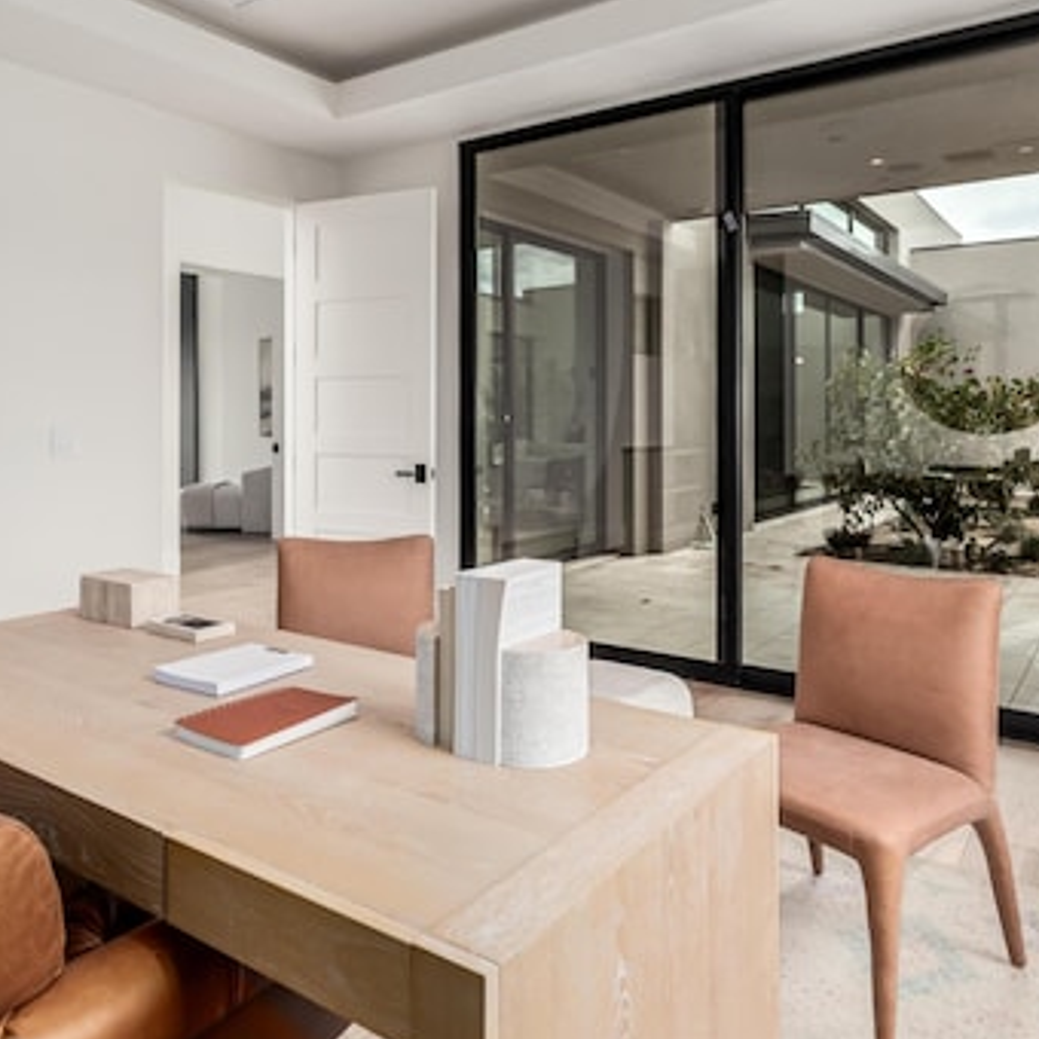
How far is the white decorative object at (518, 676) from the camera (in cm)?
129.7
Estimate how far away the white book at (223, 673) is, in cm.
170.8
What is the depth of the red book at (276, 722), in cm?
143.2
